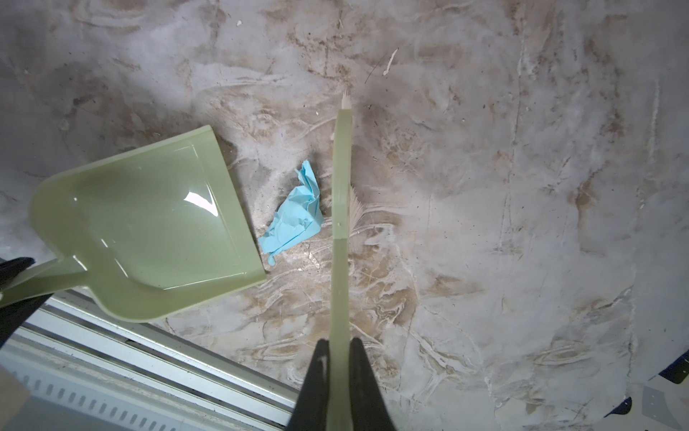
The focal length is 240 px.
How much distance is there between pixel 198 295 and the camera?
21.8 cm

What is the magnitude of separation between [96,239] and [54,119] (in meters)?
0.09

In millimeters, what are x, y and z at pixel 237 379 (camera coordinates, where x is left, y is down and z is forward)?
(114, 173, 269)

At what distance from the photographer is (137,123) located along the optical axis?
185 mm

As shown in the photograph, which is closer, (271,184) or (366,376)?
(366,376)

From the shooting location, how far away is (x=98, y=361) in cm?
25.2

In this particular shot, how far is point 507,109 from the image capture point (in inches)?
7.79

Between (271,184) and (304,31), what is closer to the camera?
(304,31)

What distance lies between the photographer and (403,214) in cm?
22.1

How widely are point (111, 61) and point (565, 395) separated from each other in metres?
0.57

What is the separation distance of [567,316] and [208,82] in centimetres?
41.5

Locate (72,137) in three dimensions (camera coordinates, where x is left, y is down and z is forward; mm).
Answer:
(205, -55, 186)

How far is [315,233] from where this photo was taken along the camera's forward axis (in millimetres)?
201

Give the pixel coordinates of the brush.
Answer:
(342,223)

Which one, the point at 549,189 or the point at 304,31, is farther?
the point at 549,189

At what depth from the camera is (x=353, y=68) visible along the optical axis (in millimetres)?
183

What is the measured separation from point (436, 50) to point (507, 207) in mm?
144

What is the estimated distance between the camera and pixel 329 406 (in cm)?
7.0
